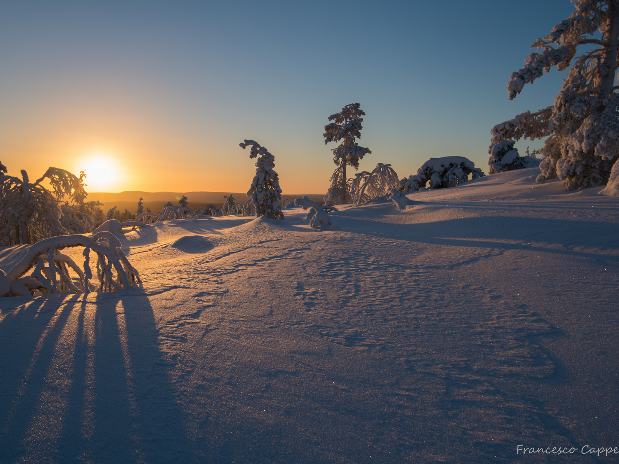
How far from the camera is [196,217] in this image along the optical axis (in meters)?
14.6

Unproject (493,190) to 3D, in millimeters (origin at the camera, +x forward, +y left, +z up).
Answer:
(10296, -6224, 1421)

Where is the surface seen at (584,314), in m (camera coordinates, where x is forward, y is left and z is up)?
(2.95, -2.63, -0.79)

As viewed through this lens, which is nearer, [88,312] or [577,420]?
[577,420]

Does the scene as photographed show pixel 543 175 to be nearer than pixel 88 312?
No

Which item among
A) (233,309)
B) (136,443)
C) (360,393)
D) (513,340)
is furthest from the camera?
(233,309)

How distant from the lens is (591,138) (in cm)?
790

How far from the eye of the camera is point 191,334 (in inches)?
109

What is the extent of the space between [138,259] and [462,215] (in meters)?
7.43

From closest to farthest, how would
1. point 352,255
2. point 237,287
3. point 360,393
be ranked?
point 360,393, point 237,287, point 352,255

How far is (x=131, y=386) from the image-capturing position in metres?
2.00

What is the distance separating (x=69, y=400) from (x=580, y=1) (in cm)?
1359

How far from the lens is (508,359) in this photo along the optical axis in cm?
246

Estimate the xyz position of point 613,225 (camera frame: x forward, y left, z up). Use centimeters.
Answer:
(477, -469, 10)

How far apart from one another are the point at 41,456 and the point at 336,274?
11.8 feet

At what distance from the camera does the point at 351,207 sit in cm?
1112

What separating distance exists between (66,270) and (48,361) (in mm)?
2483

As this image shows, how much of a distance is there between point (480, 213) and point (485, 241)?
1642mm

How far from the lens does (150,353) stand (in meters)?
2.39

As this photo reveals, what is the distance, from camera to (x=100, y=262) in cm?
404

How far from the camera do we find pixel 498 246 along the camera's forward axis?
4959 millimetres

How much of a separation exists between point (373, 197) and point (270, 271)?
41.4ft

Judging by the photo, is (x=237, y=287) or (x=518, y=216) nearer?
(x=237, y=287)
